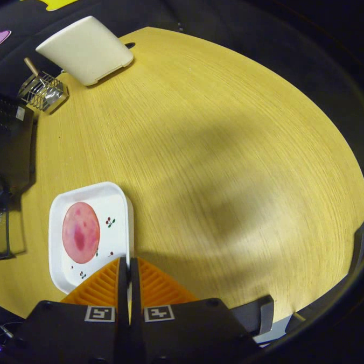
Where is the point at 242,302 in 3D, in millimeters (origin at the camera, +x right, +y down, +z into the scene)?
(76, 136, 133)

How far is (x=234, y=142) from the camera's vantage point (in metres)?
0.18

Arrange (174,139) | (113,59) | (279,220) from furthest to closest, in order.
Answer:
1. (113,59)
2. (174,139)
3. (279,220)

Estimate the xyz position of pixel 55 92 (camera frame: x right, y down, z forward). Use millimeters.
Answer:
(-260, -240, 269)

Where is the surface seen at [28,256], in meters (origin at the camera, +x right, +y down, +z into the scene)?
(-0.268, 0.160, 0.202)

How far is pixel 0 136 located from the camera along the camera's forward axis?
0.18 m

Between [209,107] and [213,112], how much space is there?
0.01 meters

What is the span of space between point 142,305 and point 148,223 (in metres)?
0.11

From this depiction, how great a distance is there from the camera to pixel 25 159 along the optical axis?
235mm

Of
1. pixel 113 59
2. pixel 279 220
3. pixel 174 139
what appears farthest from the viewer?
pixel 113 59

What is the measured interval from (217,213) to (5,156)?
0.34 m

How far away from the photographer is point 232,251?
0.15m

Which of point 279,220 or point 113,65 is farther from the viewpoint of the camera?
point 113,65

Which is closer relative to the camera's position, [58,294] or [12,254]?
[58,294]

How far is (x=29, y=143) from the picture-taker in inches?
10.32

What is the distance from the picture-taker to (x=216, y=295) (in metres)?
0.14

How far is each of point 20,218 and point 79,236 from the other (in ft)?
0.63

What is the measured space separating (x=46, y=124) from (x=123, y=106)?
0.706 ft

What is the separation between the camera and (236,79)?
20.8cm

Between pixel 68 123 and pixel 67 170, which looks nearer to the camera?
pixel 67 170

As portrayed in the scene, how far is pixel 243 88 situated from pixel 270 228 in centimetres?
19.9

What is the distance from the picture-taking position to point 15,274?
0.20 m

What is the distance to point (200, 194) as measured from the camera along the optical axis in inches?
6.97
